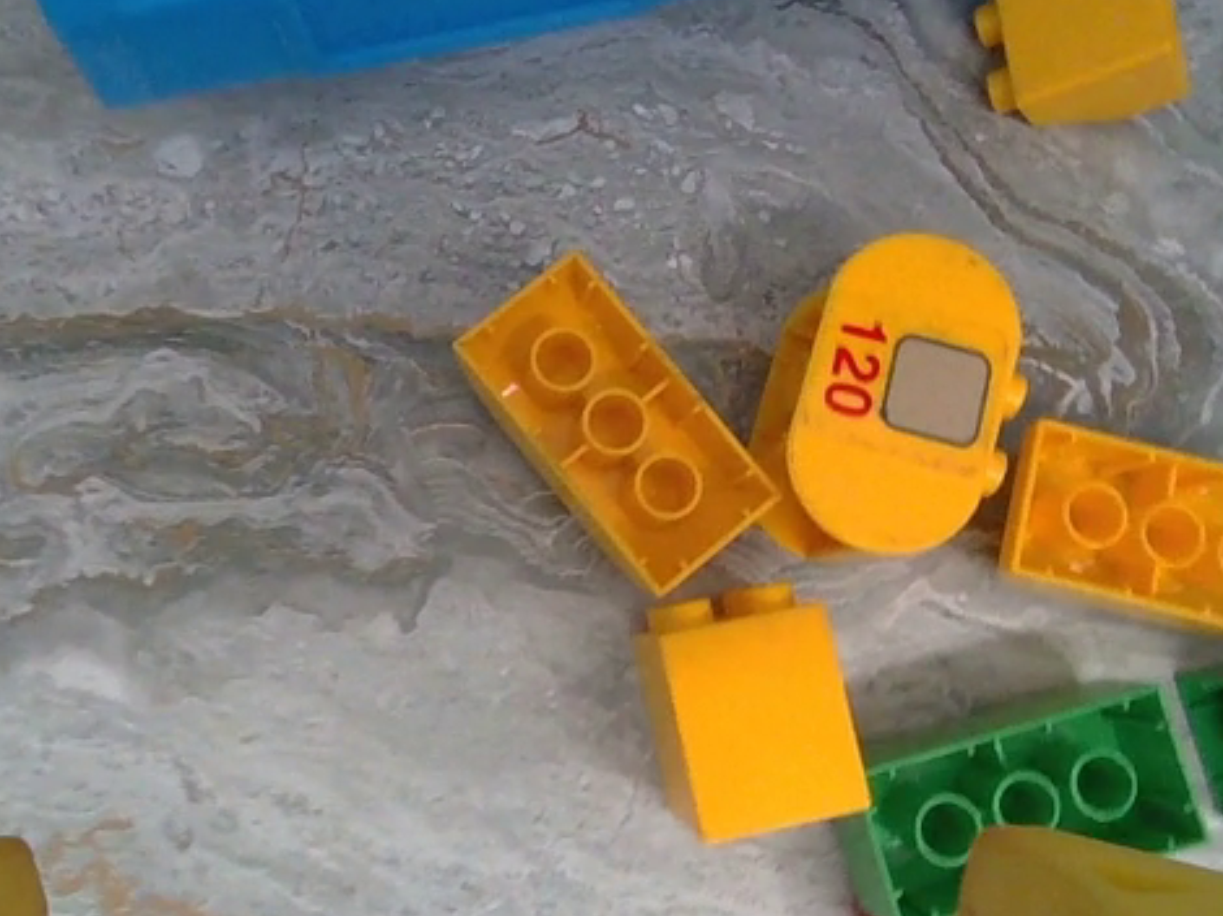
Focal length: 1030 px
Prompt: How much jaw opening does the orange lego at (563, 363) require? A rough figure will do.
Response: About 34 mm.

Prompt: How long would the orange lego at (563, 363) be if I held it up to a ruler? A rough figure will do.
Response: About 63 mm.

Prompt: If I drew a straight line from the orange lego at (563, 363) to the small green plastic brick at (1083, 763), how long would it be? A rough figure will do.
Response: About 132 mm.

